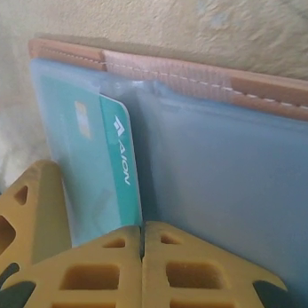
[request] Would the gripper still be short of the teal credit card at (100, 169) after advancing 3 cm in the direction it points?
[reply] No
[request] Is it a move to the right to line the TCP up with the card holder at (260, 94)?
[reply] Yes
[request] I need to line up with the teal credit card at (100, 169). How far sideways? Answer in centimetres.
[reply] left by 1.3
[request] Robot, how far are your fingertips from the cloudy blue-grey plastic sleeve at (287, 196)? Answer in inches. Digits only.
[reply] 1.8
